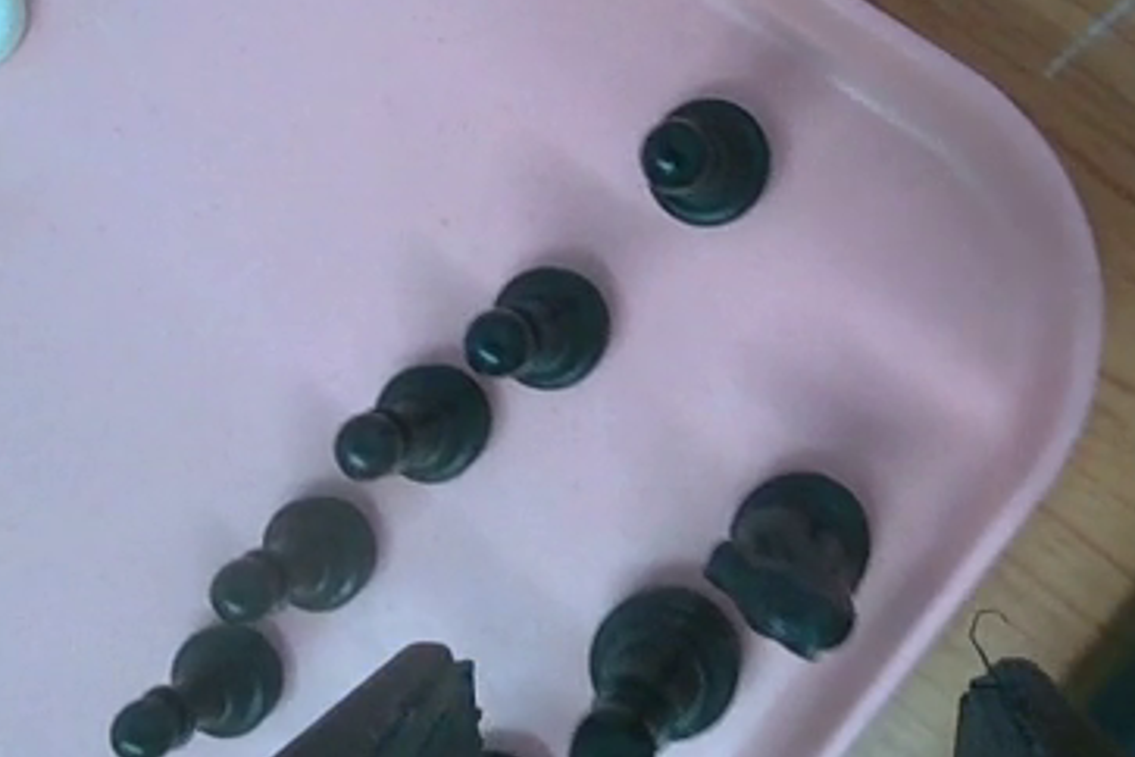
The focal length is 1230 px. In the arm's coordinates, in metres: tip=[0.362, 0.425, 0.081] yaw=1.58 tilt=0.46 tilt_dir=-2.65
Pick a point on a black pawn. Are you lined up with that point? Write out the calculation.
Black pawn: at (667, 645)
Going straight down, the gripper lands at: (801, 595)
Error right in the image ≈ -0.020 m
Error up in the image ≈ -0.014 m
Image right, in the arm's axes = (cos(yaw), sin(yaw)) = (cos(1.58), sin(1.58)) = (-0.009, 1.000)
Image up, in the arm's axes = (-sin(yaw), cos(yaw)) = (-1.000, -0.009)
Move = error right × image right + error up × image up = -0.020 × (-0.009, 1.000) + (-0.014) × (-1.000, -0.009) = (0.014, -0.020) m
Goal = tip + move = (0.362, 0.425) + (0.014, -0.020) = (0.376, 0.405) m
Distance to move = √(0.014² + (-0.020)²) = 0.024 m
Lined up (within 0.02 m)? 0.024 ≥ 0.02, so no
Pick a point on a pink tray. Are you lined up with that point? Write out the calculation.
Pink tray: at (342, 76)
Going straight down, the gripper lands at: (801, 595)
Error right in the image ≈ -0.066 m
Error up in the image ≈ 0.059 m
Image right, in the arm's axes = (cos(yaw), sin(yaw)) = (cos(1.58), sin(1.58)) = (-0.009, 1.000)
Image up, in the arm's axes = (-sin(yaw), cos(yaw)) = (-1.000, -0.009)
Move = error right × image right + error up × image up = -0.066 × (-0.009, 1.000) + 0.059 × (-1.000, -0.009) = (-0.058, -0.067) m
Goal = tip + move = (0.362, 0.425) + (-0.058, -0.067) = (0.304, 0.358) m
Distance to move = √((-0.058)² + (-0.067)²) = 0.089 m
Lined up (within 0.02 m)? 0.089 ≥ 0.02, so no
